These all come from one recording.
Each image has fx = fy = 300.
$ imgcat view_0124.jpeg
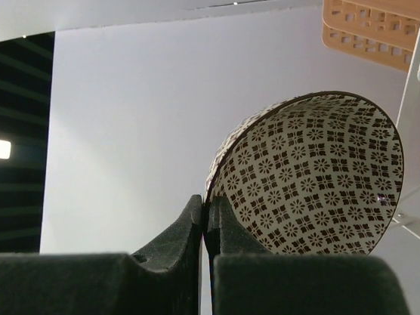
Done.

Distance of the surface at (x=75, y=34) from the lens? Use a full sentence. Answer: Looking through the camera, the surface at (x=75, y=34) is about 75.2 cm away.
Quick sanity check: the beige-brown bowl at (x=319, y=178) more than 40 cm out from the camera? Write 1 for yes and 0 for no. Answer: 0
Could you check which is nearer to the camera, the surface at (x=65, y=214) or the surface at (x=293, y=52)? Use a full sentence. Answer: Looking at the surface at (x=65, y=214) and the surface at (x=293, y=52), the camera sits closer to the surface at (x=293, y=52).
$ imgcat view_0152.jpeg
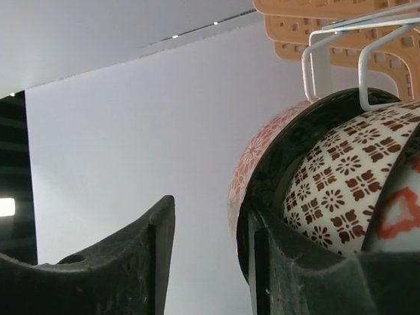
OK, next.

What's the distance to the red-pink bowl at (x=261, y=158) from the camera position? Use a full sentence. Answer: The depth at the red-pink bowl at (x=261, y=158) is 12.9 cm.
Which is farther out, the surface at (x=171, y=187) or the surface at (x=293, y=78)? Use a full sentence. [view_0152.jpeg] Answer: When the surface at (x=171, y=187) and the surface at (x=293, y=78) are compared by camera distance, the farther is the surface at (x=171, y=187).
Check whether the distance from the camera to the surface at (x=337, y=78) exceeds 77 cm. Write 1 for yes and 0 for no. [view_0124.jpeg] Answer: 0
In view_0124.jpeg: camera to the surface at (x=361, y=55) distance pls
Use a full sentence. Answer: Along the camera's viewing axis, the surface at (x=361, y=55) is 51.2 cm out.
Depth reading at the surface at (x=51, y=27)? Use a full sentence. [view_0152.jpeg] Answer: Relative to the camera, the surface at (x=51, y=27) sits at a depth of 51.3 cm.
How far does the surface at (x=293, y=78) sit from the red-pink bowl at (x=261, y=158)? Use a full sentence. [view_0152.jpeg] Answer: The estimated distance from the surface at (x=293, y=78) to the red-pink bowl at (x=261, y=158) is 44.1 cm.
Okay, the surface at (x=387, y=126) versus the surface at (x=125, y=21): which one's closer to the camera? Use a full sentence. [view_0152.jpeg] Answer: Of the surface at (x=387, y=126) and the surface at (x=125, y=21), the camera is closer to the surface at (x=387, y=126).
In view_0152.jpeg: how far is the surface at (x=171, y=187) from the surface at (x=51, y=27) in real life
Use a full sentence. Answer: From the surface at (x=51, y=27) to the surface at (x=171, y=187) it is 35.2 cm.
